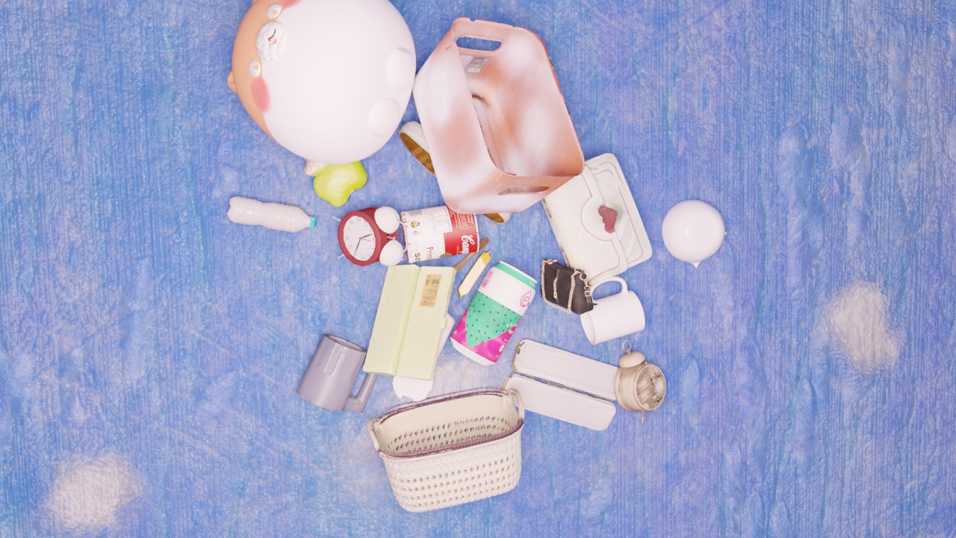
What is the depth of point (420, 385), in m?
1.103
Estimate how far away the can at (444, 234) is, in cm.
113.7
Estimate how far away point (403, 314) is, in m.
1.089
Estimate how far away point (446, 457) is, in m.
1.051
